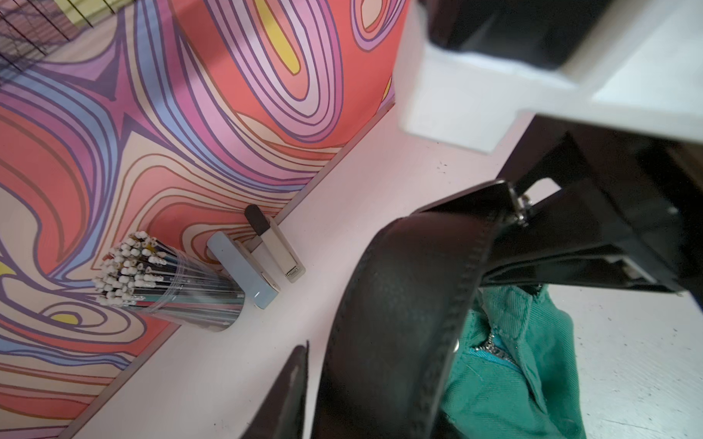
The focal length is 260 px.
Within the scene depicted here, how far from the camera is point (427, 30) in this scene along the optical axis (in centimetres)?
4.7

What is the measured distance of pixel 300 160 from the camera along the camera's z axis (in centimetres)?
52.7

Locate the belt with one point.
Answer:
[395,308]

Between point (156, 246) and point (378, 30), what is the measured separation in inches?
20.51

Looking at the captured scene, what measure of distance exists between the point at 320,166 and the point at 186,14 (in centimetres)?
32.3

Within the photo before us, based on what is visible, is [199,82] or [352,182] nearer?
[199,82]

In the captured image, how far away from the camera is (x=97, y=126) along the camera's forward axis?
292 millimetres

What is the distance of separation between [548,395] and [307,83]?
1.751 feet

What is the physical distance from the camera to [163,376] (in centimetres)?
41.9

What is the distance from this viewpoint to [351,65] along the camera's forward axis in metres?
0.505

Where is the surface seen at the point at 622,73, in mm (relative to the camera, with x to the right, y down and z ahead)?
(48, -24, 46)

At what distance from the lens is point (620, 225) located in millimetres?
77

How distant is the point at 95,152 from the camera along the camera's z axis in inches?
11.81

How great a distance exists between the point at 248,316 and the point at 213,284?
84 millimetres

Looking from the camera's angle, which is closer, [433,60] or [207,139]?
[433,60]

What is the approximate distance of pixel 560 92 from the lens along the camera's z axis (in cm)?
4.9

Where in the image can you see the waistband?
(509, 310)

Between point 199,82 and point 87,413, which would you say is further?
point 87,413

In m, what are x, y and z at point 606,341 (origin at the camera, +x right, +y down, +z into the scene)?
(0.301, 0.134, 0.311)
